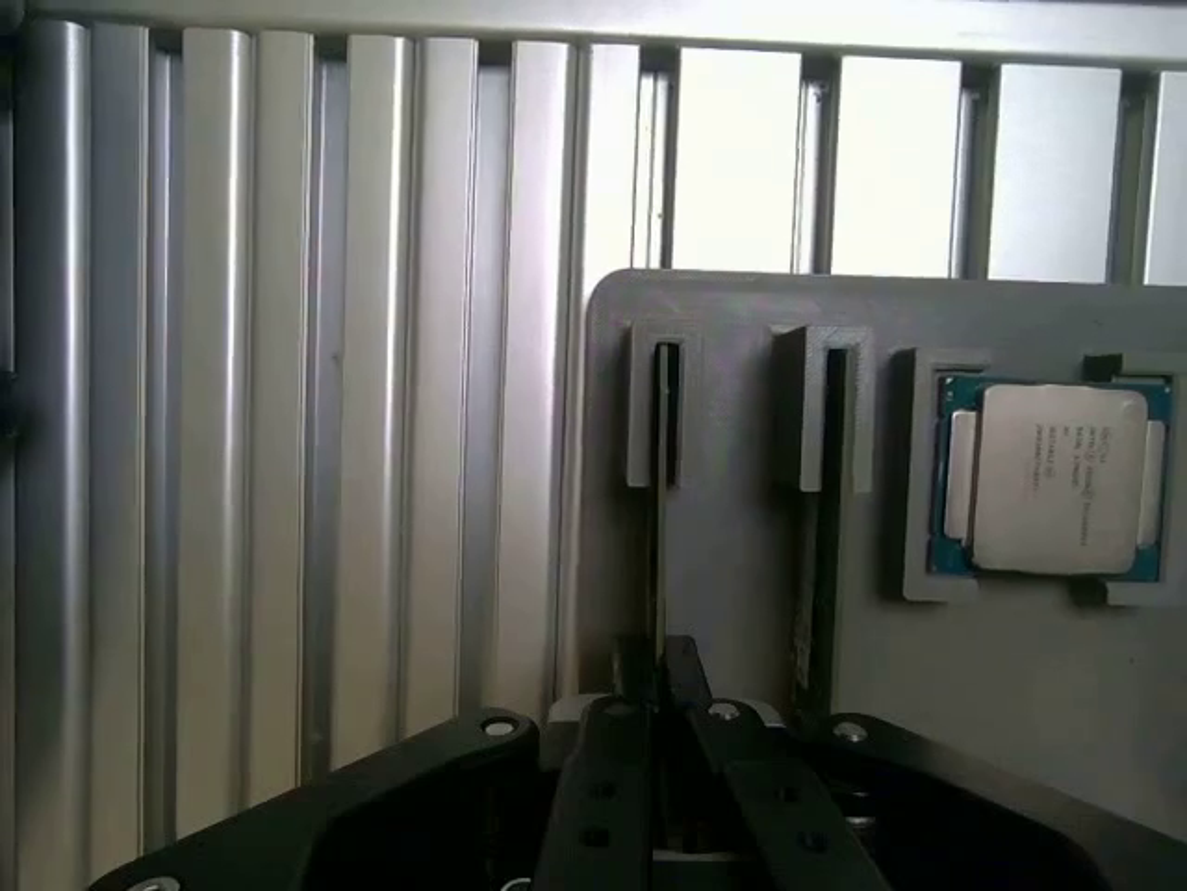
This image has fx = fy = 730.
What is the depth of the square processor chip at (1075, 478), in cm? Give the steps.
True size ~ 5.1 cm
Edge pixels: (936, 473), (1161, 482)
Size in the image = sqrt((1161 - 936)**2 + (482 - 473)**2) = 225 px
Depth = focal length * true size / size in the image = 730 * 5.1 / 225 = 16.5 cm
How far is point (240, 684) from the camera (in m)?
0.184
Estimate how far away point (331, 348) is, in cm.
18.3
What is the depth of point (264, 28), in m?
0.179
